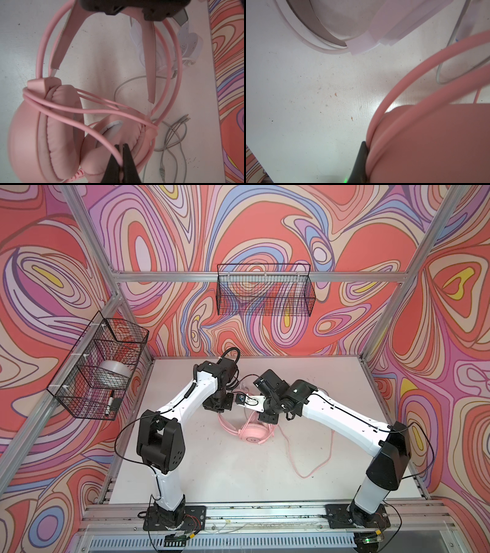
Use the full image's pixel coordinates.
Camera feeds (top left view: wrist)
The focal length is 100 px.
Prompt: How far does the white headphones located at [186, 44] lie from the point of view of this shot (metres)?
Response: Maybe 0.257 metres.

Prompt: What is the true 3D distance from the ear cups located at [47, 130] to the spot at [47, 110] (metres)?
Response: approx 0.016 metres

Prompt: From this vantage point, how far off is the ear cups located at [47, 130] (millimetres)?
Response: Its depth is about 86 millimetres.

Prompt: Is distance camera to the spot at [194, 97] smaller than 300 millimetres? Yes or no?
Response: No

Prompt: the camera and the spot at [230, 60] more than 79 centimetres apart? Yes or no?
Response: No

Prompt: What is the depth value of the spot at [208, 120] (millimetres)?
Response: Maybe 399 millimetres.

